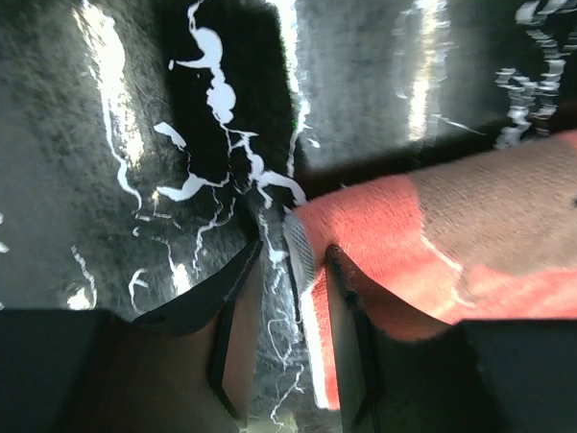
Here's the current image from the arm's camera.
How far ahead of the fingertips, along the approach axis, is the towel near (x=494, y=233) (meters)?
0.005 metres

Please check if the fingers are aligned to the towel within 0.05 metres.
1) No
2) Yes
1)

